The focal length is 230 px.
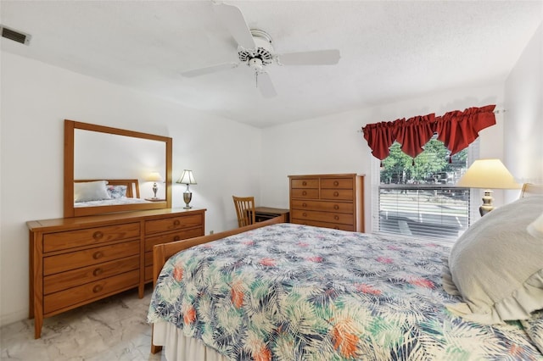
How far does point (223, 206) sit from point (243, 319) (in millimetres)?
2826

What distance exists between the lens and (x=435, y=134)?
291 centimetres

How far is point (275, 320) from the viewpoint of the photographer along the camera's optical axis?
39.9 inches

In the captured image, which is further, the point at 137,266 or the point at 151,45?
the point at 137,266

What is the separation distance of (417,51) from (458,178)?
1.80 metres

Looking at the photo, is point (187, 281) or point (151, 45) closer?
point (187, 281)

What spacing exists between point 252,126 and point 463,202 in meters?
3.43

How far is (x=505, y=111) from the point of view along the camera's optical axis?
8.06 ft

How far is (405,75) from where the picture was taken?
234 cm

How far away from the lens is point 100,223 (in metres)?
2.06

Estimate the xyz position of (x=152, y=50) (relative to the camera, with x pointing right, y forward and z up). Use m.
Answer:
(-0.99, 1.90, 1.08)

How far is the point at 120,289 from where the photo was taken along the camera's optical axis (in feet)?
7.21

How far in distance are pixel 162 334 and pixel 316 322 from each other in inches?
45.0

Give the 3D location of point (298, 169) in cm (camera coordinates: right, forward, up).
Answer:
(48, 408, 20)

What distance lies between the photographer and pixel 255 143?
14.8ft

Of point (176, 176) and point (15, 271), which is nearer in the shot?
point (15, 271)

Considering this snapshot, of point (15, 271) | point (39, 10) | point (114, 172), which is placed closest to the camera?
point (39, 10)

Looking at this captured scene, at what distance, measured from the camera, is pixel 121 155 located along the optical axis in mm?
2660

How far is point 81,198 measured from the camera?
235 cm

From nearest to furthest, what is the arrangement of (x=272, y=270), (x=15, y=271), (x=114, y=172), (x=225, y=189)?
(x=272, y=270), (x=15, y=271), (x=114, y=172), (x=225, y=189)

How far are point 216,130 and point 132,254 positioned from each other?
2.19m

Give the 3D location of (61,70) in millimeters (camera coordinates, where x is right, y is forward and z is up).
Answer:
(-2042, 2225, 1069)

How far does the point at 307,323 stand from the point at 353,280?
1.01 ft
